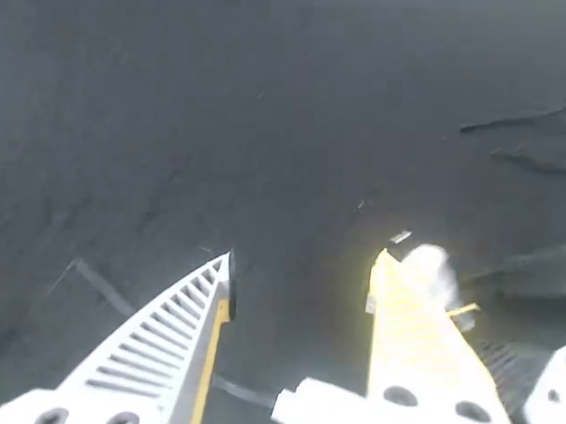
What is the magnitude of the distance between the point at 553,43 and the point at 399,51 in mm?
139

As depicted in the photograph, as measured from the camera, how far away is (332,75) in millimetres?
328

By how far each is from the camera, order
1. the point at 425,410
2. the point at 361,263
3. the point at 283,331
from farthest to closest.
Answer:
the point at 361,263
the point at 283,331
the point at 425,410

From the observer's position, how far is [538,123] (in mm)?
314

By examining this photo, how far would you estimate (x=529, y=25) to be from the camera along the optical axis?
374 millimetres

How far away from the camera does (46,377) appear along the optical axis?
202mm

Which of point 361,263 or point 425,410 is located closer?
point 425,410

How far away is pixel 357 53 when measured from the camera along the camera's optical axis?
34.3 cm

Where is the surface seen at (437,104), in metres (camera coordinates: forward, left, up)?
(0.319, -0.118, 0.082)

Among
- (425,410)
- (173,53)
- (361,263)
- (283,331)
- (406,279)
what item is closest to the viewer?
(425,410)

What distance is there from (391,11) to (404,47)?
0.164ft

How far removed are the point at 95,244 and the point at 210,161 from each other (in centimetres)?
8.8

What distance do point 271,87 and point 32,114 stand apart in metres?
0.170

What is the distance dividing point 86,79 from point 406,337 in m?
0.304

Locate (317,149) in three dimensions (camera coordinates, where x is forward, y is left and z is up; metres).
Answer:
(0.289, -0.024, 0.044)

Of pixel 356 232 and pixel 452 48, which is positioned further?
pixel 452 48

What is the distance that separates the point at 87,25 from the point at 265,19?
148 mm

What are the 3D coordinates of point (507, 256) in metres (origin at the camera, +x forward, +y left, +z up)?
(0.256, -0.136, -0.027)

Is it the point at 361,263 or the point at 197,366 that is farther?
the point at 361,263

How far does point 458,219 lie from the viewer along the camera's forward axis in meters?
0.268

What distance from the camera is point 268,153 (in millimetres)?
284

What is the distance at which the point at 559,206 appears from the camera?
278 mm

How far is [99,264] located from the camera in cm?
23.3
